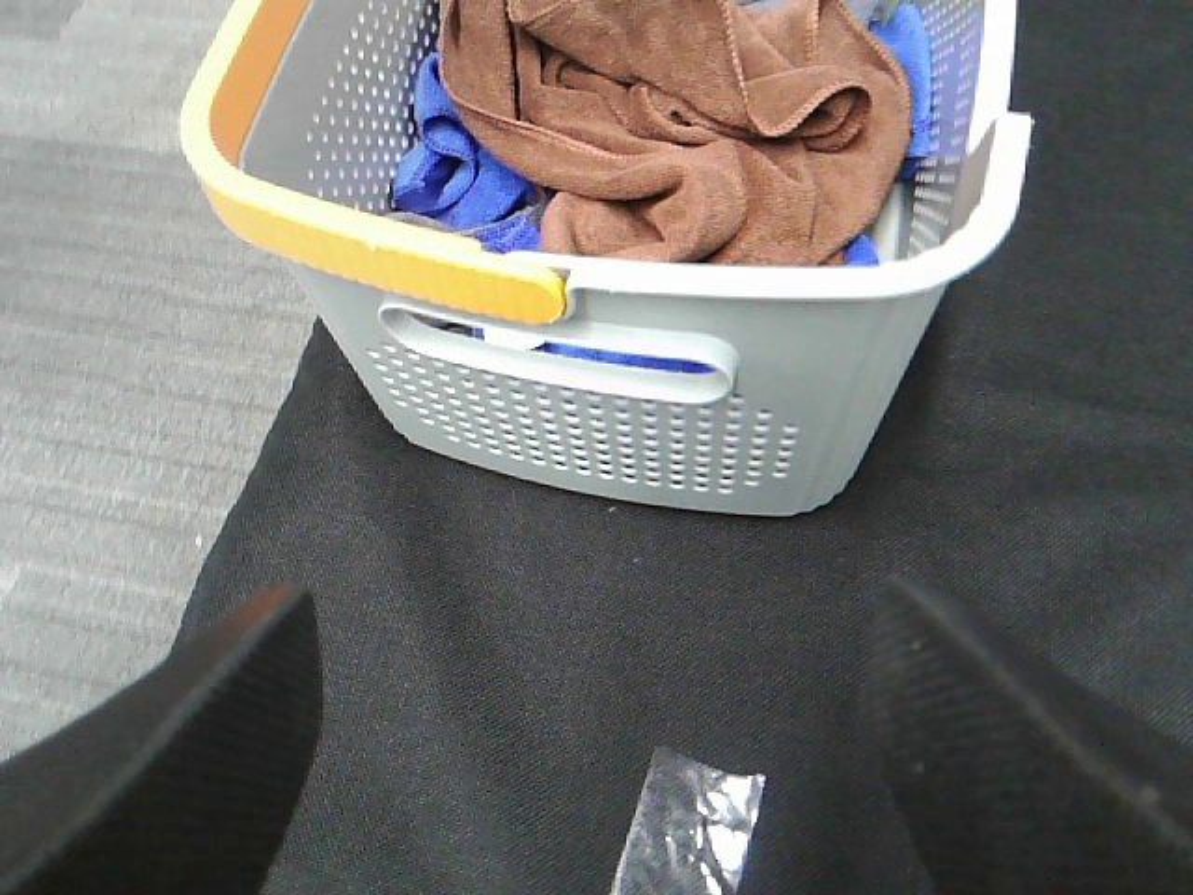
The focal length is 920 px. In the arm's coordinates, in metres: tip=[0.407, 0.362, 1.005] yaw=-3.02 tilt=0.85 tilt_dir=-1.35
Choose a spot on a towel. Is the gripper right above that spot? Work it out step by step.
Towel: pixel (690, 131)
Going straight down, the gripper lands at: (645, 813)
Error right in the image ≈ 0.026 m
Error up in the image ≈ 0.274 m
Image right, in the arm's axes = (cos(yaw), sin(yaw)) = (cos(-3.02), sin(-3.02)) = (-0.993, -0.121)
Image up, in the arm's axes = (-sin(yaw), cos(yaw)) = (0.121, -0.993)
Move = error right · image right + error up · image up = 0.026 · (-0.993, -0.121) + 0.274 · (0.121, -0.993) = (0.007, -0.275) m
Goal = tip + move = (0.407, 0.362) + (0.007, -0.275) = (0.414, 0.087) m
Distance to move = √(0.007² + (-0.275)²) = 0.275 m
Lined up (within 0.02 m)? 0.275 ≥ 0.02, so no
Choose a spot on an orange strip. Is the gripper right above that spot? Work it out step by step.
Orange strip: pixel (375, 252)
Going straight down, the gripper lands at: (645, 813)
Error right in the image ≈ -0.072 m
Error up in the image ≈ 0.137 m
Image right, in the arm's axes = (cos(yaw), sin(yaw)) = (cos(-3.02), sin(-3.02)) = (-0.993, -0.121)
Image up, in the arm's axes = (-sin(yaw), cos(yaw)) = (0.121, -0.993)
Move = error right · image right + error up · image up = -0.072 · (-0.993, -0.121) + 0.137 · (0.121, -0.993) = (0.088, -0.127) m
Goal = tip + move = (0.407, 0.362) + (0.088, -0.127) = (0.495, 0.235) m
Distance to move = √(0.088² + (-0.127)²) = 0.155 m
Lined up (within 0.02 m)? 0.155 ≥ 0.02, so no
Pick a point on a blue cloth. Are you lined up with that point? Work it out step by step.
Blue cloth: pixel (450, 157)
Going straight down, the gripper lands at: (645, 813)
Error right in the image ≈ -0.092 m
Error up in the image ≈ 0.298 m
Image right, in the arm's axes = (cos(yaw), sin(yaw)) = (cos(-3.02), sin(-3.02)) = (-0.993, -0.121)
Image up, in the arm's axes = (-sin(yaw), cos(yaw)) = (0.121, -0.993)
Move = error right · image right + error up · image up = -0.092 · (-0.993, -0.121) + 0.298 · (0.121, -0.993) = (0.127, -0.285) m
Goal = tip + move = (0.407, 0.362) + (0.127, -0.285) = (0.534, 0.077) m
Distance to move = √(0.127² + (-0.285)²) = 0.312 m
Lined up (within 0.02 m)? 0.312 ≥ 0.02, so no
